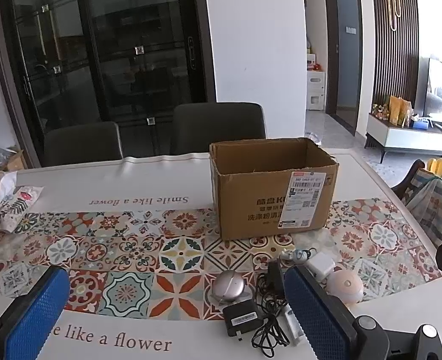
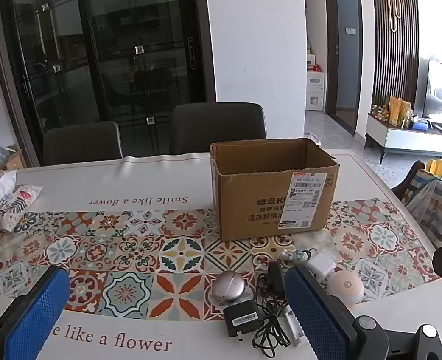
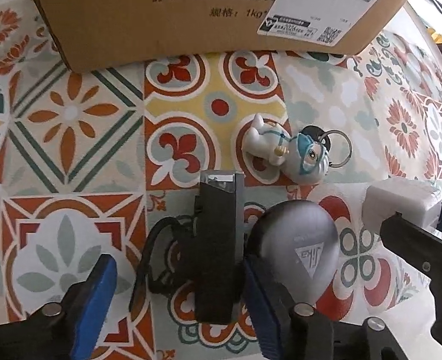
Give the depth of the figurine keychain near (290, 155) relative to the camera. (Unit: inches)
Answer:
~5 inches
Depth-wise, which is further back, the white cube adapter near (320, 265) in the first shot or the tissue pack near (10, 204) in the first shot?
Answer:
The tissue pack
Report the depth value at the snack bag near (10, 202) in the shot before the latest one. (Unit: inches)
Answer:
~22 inches
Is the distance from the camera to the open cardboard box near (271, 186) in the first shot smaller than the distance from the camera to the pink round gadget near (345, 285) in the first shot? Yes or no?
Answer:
No
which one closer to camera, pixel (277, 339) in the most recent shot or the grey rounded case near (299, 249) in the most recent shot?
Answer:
Pixel (277, 339) in the most recent shot
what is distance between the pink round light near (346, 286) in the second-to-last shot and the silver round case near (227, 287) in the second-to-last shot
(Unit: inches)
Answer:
~8 inches
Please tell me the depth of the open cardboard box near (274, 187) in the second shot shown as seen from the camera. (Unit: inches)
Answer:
~18 inches
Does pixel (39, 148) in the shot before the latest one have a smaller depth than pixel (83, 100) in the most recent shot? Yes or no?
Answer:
No
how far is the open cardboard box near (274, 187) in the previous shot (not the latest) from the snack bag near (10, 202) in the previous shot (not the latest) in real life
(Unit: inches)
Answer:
~27 inches
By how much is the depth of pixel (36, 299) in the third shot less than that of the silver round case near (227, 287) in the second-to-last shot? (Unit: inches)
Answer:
11 inches
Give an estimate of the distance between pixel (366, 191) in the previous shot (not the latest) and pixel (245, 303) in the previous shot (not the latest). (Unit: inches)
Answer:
~20 inches
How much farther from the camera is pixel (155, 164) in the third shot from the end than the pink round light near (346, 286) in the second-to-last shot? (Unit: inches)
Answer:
17 inches
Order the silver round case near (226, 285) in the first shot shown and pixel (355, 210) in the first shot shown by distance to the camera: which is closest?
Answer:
The silver round case near (226, 285) in the first shot shown
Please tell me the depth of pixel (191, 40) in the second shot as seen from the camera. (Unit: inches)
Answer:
~57 inches
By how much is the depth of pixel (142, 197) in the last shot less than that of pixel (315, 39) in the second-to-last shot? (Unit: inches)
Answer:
131 inches
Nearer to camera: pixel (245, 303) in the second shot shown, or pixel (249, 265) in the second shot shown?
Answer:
Pixel (245, 303) in the second shot shown
